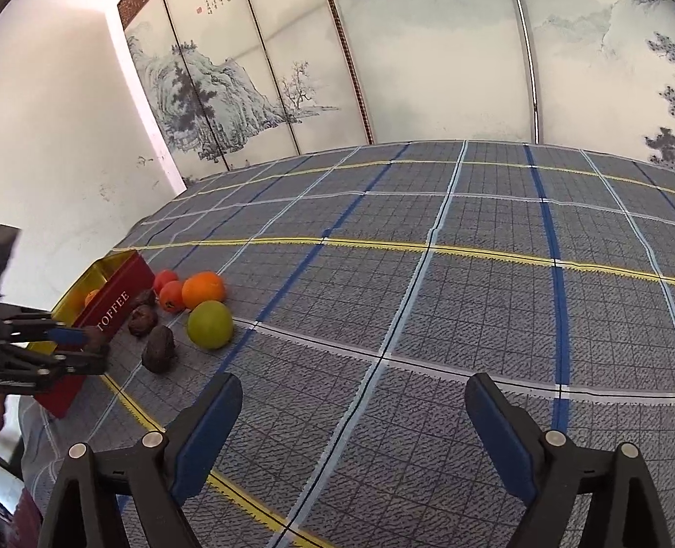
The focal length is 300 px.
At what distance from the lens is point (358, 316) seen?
0.660 ft

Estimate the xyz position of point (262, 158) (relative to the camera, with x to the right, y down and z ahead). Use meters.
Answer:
(-0.372, -0.568, 1.372)

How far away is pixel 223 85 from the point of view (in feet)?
3.783

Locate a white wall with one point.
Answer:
[52,132]

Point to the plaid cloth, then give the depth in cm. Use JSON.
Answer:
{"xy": [478, 313], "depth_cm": 17.2}

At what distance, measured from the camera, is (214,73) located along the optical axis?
1120 mm

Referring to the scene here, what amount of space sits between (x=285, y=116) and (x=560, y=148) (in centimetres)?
109.9

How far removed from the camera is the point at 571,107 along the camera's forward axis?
1.600ft

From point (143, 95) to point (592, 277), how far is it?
7.139 ft

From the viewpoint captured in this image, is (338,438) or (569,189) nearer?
(338,438)

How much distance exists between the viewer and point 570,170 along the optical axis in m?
0.295

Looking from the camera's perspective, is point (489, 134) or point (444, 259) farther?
point (489, 134)

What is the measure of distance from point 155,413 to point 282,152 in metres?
1.302

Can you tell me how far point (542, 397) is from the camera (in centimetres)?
11.6

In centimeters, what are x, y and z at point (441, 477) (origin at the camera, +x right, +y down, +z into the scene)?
(4.6, 9.0, 10.5)

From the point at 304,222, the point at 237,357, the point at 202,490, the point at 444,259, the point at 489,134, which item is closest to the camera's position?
the point at 202,490

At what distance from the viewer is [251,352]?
0.201 meters

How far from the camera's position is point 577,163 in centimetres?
30.7

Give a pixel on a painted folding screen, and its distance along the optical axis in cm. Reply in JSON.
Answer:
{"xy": [404, 59], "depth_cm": 65.2}

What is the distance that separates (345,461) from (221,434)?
0.070 m

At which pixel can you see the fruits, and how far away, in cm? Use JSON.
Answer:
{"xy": [208, 324], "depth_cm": 20.0}
